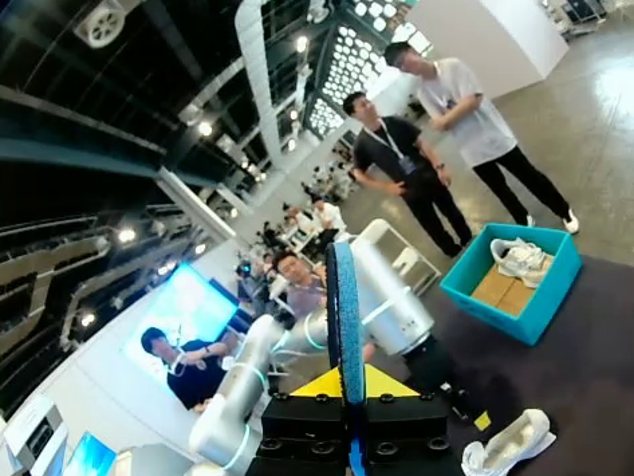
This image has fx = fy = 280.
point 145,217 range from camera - 17.6 feet.
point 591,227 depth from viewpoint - 4.1 feet.
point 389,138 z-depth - 6.3 feet.
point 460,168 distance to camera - 12.4 feet.
